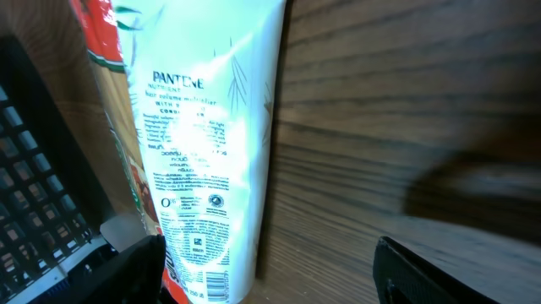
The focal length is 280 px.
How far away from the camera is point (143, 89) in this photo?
0.378 ft

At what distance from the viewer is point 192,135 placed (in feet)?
0.399

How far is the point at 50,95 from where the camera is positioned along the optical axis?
1.322ft

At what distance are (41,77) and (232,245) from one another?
16.37 inches

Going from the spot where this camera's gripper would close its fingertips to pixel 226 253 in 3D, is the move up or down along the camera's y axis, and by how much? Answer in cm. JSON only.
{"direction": "down", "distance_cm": 2.3}

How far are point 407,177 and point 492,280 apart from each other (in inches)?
1.74

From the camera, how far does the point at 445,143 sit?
0.084m

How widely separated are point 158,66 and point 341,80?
0.237 ft

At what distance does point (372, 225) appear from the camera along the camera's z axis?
116mm

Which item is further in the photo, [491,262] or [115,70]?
[115,70]

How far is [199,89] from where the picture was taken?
111 millimetres

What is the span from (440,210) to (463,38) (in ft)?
0.182

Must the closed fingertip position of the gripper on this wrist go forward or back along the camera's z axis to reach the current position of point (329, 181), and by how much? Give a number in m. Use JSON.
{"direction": "forward", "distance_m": 0.026}

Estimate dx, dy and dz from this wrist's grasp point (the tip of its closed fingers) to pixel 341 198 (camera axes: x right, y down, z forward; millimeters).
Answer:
(32, -14, 26)

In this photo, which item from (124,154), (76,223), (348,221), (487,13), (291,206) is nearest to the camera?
(487,13)

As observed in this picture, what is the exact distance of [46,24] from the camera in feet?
0.916

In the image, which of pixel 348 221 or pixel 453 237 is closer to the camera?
pixel 453 237

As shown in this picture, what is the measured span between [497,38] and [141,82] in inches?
4.69

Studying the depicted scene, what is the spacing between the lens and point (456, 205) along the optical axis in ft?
0.292

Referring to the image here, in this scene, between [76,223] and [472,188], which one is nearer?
[472,188]

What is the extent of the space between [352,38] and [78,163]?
499mm

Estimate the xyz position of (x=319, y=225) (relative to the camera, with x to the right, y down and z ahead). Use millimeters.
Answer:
(26, 38, 138)

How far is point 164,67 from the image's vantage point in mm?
110

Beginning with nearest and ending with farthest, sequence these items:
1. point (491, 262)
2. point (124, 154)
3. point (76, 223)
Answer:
1. point (491, 262)
2. point (124, 154)
3. point (76, 223)

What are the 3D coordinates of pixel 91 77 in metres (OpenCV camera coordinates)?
(-0.168, -0.070, 0.259)

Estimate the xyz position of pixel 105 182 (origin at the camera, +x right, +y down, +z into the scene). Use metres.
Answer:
(-0.247, 0.049, 0.413)

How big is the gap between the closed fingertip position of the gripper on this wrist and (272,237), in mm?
80
